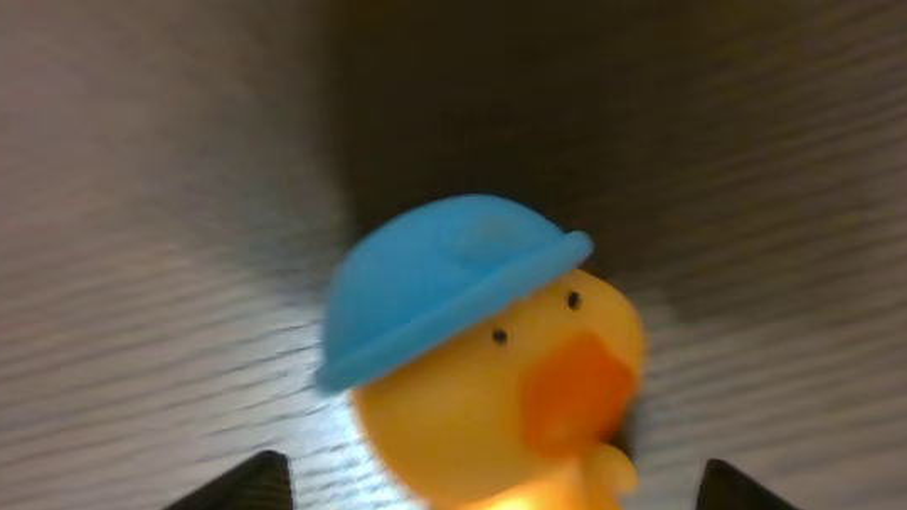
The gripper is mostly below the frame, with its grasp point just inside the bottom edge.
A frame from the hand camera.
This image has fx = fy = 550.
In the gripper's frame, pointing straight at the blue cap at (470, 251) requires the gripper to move up.
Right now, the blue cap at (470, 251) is 4 cm from the gripper tips.
